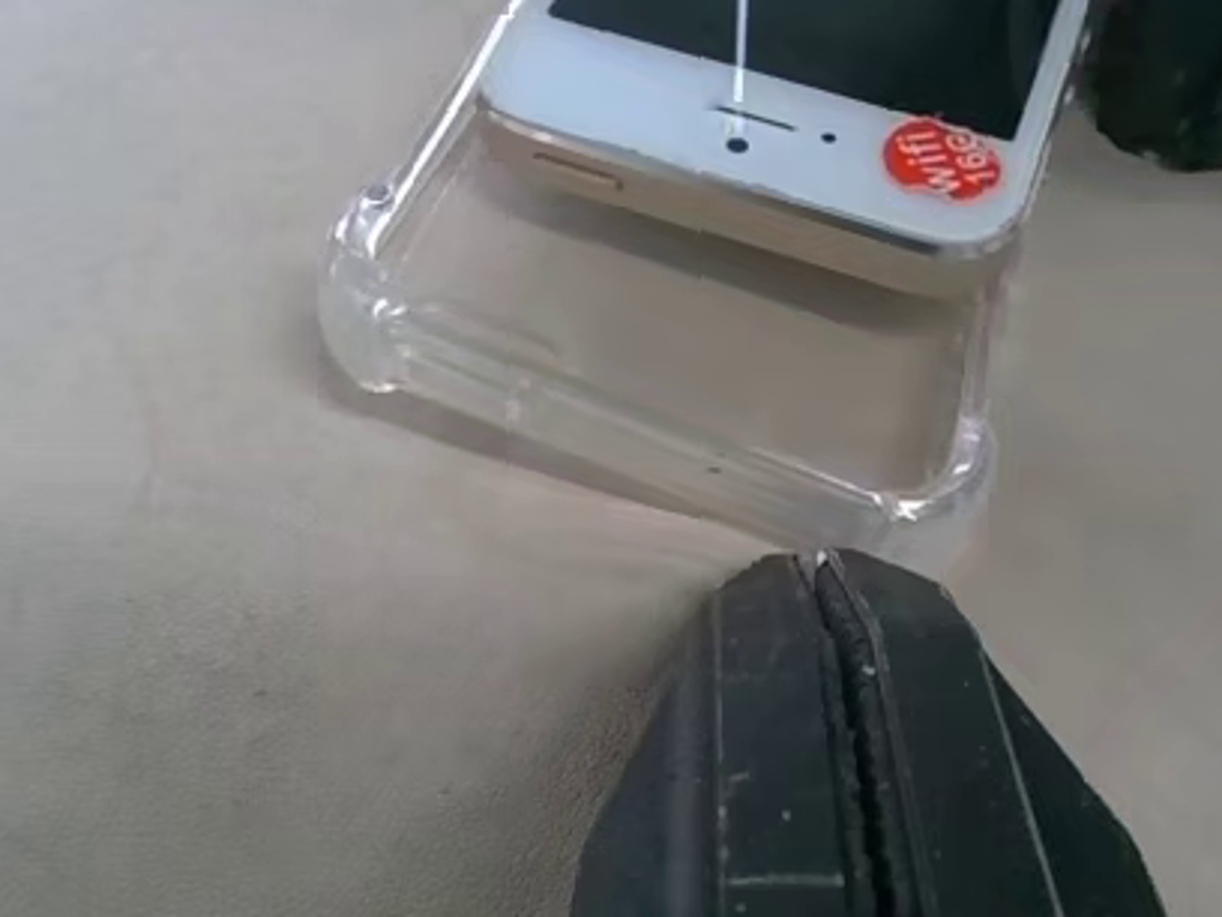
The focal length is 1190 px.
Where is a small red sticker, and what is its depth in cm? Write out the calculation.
Pixel: (929, 154)
Edge pixels: (888, 143), (999, 180)
Size in the image = sqrt((999 - 888)^2 + (180 - 143)^2) = 117 px
Real size ≈ 1.0 cm
Distance from the camera = focal length * real size / size in the image = 1190 * 1.0 / 117 = 10.2 cm
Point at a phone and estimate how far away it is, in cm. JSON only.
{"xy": [798, 40], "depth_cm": 11.4}
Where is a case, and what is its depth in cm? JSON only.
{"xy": [771, 394], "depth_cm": 11.3}
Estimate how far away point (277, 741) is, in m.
0.09
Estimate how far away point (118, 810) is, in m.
0.09
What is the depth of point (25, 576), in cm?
9.7
